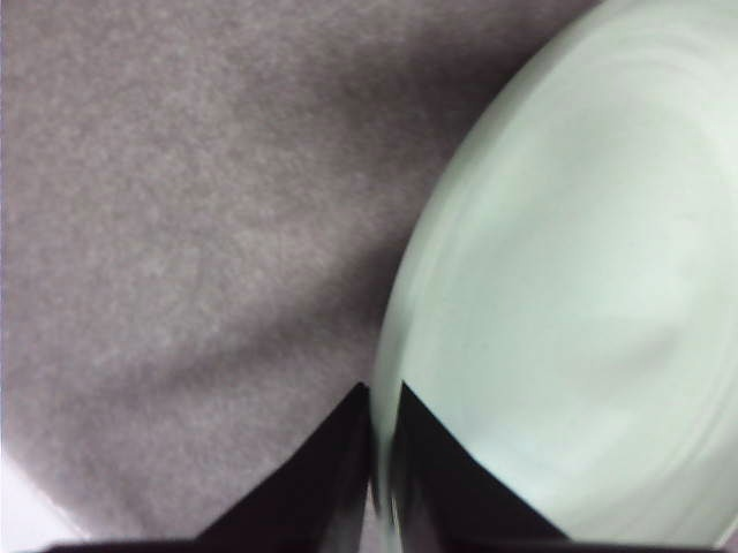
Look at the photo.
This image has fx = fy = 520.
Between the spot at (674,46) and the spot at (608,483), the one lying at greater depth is the spot at (608,483).
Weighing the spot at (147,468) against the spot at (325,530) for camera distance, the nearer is the spot at (325,530).
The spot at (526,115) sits 12.2 cm from the camera.
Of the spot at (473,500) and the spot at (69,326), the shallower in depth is the spot at (473,500).
